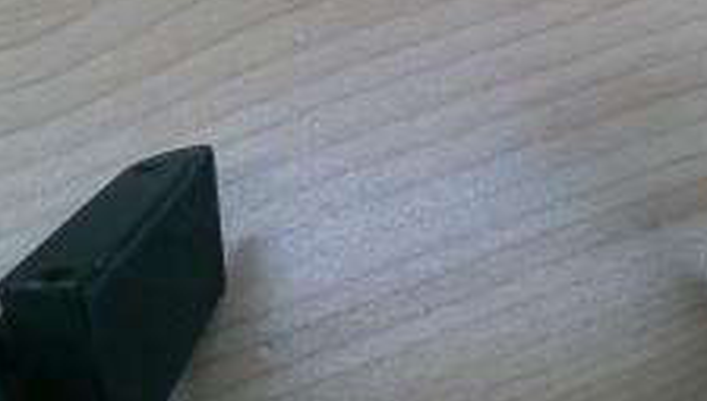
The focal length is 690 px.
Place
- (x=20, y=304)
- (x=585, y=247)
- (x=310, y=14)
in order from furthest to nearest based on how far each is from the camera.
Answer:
1. (x=310, y=14)
2. (x=585, y=247)
3. (x=20, y=304)

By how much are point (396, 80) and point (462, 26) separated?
0.018 metres

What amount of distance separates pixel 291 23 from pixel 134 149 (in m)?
0.037

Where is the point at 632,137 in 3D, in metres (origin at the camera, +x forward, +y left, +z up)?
(0.115, -0.049, 0.011)

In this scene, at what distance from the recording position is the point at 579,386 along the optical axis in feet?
0.335

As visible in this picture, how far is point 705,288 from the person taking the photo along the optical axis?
0.106 metres

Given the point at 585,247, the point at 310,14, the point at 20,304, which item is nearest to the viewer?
the point at 20,304

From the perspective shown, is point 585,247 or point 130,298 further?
point 585,247

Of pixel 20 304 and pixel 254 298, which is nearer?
pixel 20 304

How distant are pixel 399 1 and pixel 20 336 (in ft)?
0.300

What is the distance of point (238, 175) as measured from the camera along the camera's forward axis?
0.389 ft

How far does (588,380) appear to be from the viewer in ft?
0.336

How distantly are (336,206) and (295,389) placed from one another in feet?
0.097

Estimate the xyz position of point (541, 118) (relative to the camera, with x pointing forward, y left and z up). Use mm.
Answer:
(118, -33, 15)

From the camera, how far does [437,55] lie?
0.410ft

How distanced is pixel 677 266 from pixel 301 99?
0.070 meters

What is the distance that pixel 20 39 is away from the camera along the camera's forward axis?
133mm

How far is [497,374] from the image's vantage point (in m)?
0.104

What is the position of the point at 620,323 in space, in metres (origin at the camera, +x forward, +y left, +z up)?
(0.105, -0.042, -0.019)

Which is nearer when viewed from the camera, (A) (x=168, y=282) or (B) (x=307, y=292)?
(A) (x=168, y=282)

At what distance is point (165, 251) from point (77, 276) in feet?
0.046

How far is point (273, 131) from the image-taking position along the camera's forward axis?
0.396 ft

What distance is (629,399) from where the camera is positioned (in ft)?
0.331
